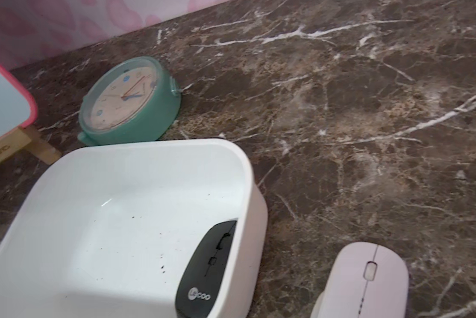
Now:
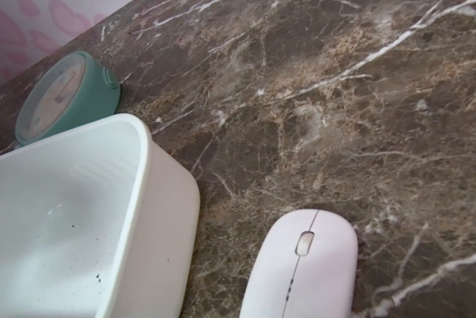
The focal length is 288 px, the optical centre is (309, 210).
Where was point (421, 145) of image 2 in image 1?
[458, 206]
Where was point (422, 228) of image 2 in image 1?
[456, 271]
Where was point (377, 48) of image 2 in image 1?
[427, 119]
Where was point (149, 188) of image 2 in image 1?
[250, 208]
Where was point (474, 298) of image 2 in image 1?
out of view
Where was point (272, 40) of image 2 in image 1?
[334, 88]
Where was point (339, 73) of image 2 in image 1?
[393, 133]
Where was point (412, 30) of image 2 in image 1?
[456, 111]
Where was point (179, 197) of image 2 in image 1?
[261, 215]
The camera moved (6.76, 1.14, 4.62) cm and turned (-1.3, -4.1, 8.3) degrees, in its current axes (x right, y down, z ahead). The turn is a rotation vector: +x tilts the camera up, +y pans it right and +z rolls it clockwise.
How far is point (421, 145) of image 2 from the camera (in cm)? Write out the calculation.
In image 1: (458, 206)
Lens distortion: small
With the camera's turn undone = (458, 206) rotated by (1.3, 4.1, -8.3) degrees = (483, 175)
Parallax in x = 483 - 421 = 62 px
Pixels from centre = 483 - 309 = 174 px
Depth = (focal length * move right - pixels from centre * move ahead) / parallax = (288 * 6.76 - 174 * 4.62) / 62 = (1946.88 - 803.88) / 62 = 1143 / 62 = 18.4 cm
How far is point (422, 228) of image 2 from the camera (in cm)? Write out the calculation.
In image 1: (456, 271)
Lens distortion: small
With the camera's turn undone = (456, 271) rotated by (1.3, 4.1, -8.3) degrees = (490, 242)
Parallax in x = 490 - 422 = 68 px
Pixels from centre = 490 - 309 = 181 px
Depth = (focal length * move right - pixels from centre * move ahead) / parallax = (288 * 6.76 - 181 * 4.62) / 68 = (1946.88 - 836.22) / 68 = 1110.66 / 68 = 16.3 cm
